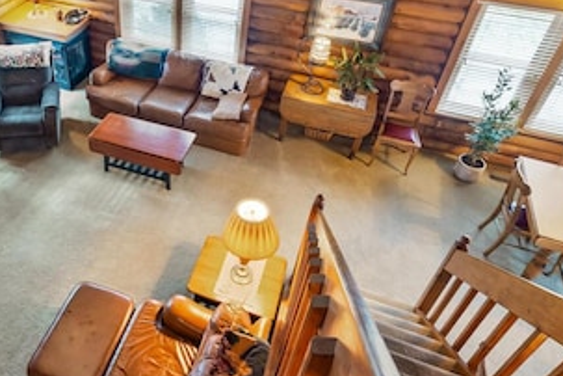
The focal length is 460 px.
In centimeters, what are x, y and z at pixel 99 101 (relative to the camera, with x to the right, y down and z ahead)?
(-225, -106, 522)

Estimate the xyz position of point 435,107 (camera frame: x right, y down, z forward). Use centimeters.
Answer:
(168, -99, 576)

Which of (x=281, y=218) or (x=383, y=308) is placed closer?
(x=383, y=308)

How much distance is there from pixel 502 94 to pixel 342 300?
4720mm

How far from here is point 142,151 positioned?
4.56 metres

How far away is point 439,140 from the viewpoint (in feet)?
20.0

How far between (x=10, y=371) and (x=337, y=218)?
3277 millimetres

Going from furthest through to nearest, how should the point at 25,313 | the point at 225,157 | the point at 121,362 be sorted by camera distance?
the point at 225,157 > the point at 25,313 > the point at 121,362

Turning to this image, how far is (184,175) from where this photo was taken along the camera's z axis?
16.6 feet

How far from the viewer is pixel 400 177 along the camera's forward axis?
5.69 meters

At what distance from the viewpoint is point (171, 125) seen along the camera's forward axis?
17.2ft

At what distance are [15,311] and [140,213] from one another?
57.8 inches

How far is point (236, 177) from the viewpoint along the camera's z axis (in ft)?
17.0

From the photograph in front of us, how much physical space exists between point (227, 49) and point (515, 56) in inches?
122

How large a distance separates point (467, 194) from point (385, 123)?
3.72 feet

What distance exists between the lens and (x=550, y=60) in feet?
17.2

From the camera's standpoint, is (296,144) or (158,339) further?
(296,144)

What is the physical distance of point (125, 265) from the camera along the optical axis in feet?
13.3

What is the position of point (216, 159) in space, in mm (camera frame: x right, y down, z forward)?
(-798, -356, 5353)

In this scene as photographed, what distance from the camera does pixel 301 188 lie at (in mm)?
5252

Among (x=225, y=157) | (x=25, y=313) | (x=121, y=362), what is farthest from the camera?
(x=225, y=157)

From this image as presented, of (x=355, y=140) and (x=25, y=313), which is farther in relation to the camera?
(x=355, y=140)

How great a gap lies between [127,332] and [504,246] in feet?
12.3
